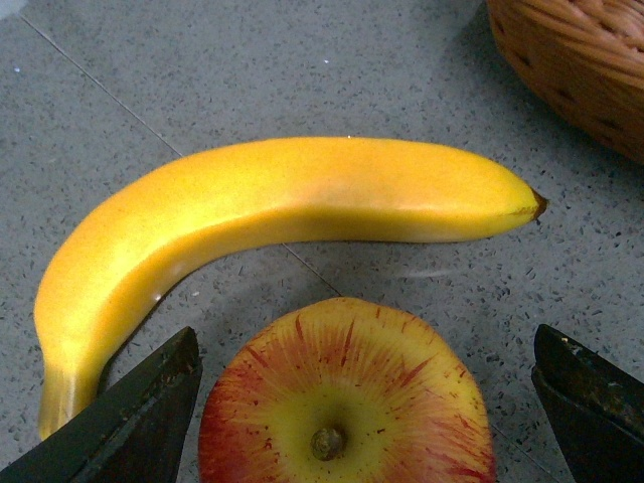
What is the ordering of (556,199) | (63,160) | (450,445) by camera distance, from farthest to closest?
(63,160), (556,199), (450,445)

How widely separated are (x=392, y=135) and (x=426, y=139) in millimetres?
15

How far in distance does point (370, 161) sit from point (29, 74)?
0.699 feet

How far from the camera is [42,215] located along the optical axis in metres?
0.183

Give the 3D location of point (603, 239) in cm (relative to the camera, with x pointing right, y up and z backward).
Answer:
(11.1, 0.3, -15.7)

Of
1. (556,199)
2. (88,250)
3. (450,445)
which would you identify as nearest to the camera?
(450,445)

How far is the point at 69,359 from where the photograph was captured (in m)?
0.133

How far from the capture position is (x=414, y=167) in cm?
13.6

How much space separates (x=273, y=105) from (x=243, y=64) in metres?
0.035

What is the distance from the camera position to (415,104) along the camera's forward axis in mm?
192

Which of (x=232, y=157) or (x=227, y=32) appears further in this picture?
(x=227, y=32)

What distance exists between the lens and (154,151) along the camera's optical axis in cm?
19.3

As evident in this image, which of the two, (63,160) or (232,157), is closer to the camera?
(232,157)

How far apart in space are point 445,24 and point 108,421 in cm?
23.2

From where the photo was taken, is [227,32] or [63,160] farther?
[227,32]

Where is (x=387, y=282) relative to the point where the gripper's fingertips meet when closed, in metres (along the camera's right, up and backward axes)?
(0.017, 0.008, -0.055)

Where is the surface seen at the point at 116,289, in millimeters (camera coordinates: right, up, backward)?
(-70, -14, -136)

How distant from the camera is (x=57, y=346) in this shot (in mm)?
133

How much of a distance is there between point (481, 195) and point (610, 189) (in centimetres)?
7.4

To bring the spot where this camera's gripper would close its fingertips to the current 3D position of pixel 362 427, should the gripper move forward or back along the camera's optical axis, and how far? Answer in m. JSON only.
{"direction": "back", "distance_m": 0.022}

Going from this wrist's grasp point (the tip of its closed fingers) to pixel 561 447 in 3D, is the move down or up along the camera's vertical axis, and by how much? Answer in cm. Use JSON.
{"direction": "down", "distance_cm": 2.1}

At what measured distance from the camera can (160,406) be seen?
0.075 metres

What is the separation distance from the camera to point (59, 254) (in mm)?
138

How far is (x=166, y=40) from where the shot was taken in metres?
0.227

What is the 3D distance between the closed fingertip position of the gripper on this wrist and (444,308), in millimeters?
61

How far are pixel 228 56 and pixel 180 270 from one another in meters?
0.131

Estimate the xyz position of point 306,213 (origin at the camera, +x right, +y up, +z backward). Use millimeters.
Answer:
(-5, 11, -136)
